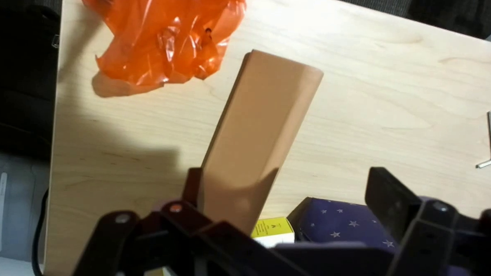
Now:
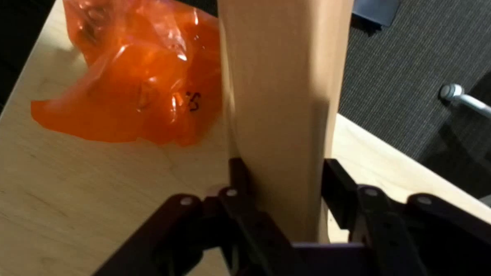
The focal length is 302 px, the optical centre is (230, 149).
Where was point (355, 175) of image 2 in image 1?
[357, 45]
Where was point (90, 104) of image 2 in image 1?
[138, 52]
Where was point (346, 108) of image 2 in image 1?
hidden
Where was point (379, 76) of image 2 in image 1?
out of view
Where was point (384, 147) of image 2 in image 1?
[374, 13]
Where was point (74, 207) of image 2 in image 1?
[143, 151]
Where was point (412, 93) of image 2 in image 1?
out of view
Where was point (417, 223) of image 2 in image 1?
on the gripper
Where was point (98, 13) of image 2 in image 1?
out of view
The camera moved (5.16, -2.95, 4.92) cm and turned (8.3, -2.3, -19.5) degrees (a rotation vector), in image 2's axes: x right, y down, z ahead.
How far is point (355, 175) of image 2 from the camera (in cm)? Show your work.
Match in image 1: (357, 45)
Lens distortion: small
Without the rotation = (357, 45) rotated by (-8.3, 2.3, 19.5) degrees = (388, 139)
Shift in y = 139 − 175 = -36 px
Pixels from centre = 139 − 149 = -10 px
Depth = (focal length × move down − pixels from centre × move ahead) / shift = (302 × (-2.95) − (-10) × 4.92) / (-36) = (-890.9 − (-49.2)) / (-36) = -841.7 / (-36) = 23.4 cm
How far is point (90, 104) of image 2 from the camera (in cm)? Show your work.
Match in image 1: (138, 52)
Lens distortion: small
Without the rotation = (138, 52) rotated by (-8.3, 2.3, 19.5) degrees = (183, 77)
Shift in x = 183 − 90 = 93 px
Pixels from centre = 183 − 230 = -47 px
Depth = (focal length × move right − pixels from centre × move ahead) / shift = (302 × 5.16 − (-47) × 4.92) / 93 = (1558.32 − (-231.24)) / 93 = 1789.56 / 93 = 19.2 cm
